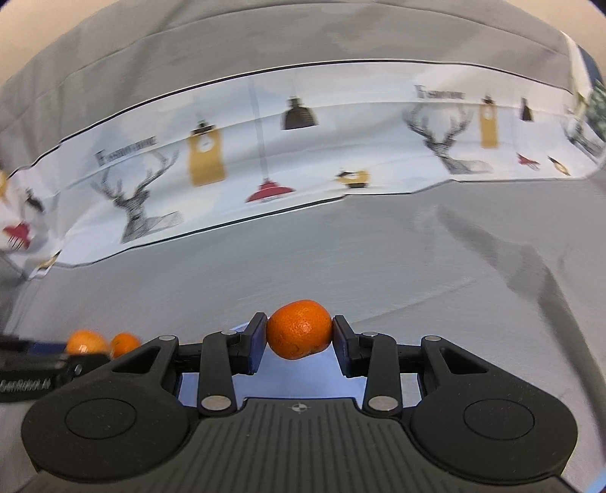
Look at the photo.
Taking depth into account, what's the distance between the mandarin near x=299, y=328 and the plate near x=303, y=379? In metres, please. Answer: 0.142
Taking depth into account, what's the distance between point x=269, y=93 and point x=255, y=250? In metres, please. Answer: 0.281
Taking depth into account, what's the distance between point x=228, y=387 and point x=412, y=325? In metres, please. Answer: 0.256
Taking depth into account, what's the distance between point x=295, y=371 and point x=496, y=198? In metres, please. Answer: 0.436
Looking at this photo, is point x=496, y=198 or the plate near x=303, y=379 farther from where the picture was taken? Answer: point x=496, y=198
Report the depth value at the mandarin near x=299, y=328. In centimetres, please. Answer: 12.4
